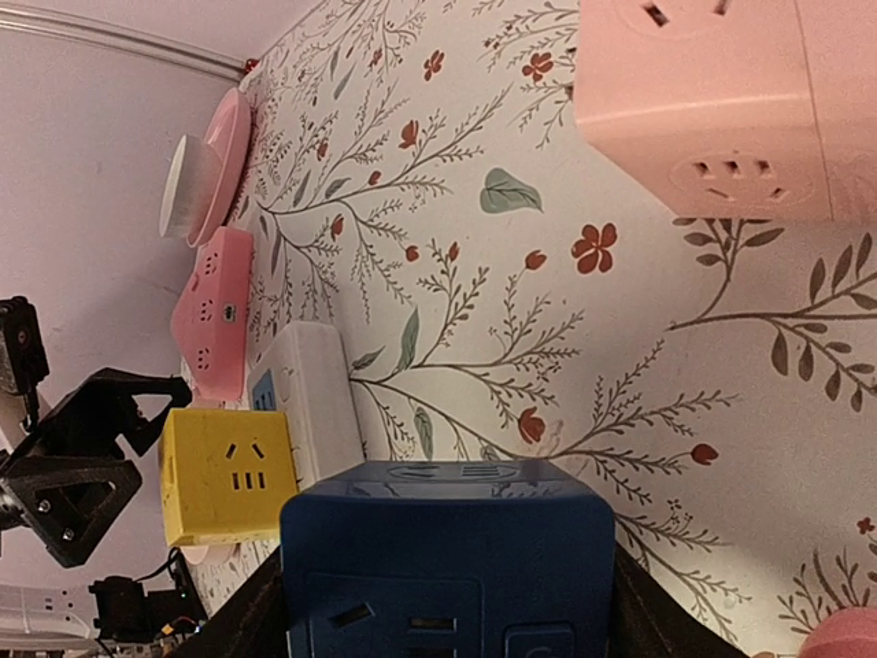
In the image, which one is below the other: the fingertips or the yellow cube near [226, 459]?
The fingertips.
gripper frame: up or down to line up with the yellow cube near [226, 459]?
Down.
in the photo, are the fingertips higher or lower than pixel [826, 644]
Higher.
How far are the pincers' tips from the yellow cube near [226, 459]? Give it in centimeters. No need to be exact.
~14cm.
